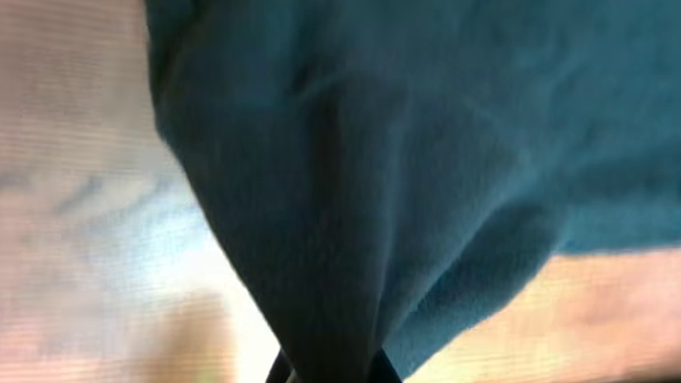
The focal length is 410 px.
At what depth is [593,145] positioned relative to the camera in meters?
0.257

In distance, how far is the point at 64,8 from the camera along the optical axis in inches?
6.48

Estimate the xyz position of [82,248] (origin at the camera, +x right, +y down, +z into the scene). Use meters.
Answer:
(-0.132, 0.029, 0.212)

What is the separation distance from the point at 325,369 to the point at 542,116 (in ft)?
0.726

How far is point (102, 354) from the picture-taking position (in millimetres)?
245

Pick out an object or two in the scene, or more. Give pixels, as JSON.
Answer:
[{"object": "cloth", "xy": [346, 157]}]

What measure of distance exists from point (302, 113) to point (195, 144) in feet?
0.168

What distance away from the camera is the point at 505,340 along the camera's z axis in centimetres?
33.1

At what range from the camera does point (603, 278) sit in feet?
1.066

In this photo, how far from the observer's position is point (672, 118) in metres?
0.262

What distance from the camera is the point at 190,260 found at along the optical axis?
0.229 metres

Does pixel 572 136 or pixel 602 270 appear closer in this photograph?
pixel 572 136

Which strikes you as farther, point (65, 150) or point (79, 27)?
point (65, 150)

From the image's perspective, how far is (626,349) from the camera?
1.251 ft

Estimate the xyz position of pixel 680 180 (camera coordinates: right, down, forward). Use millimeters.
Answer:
(239, -8, 283)

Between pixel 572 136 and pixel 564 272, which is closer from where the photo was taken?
pixel 572 136

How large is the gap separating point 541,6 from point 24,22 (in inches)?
9.20

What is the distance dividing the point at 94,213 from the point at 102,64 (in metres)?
0.073
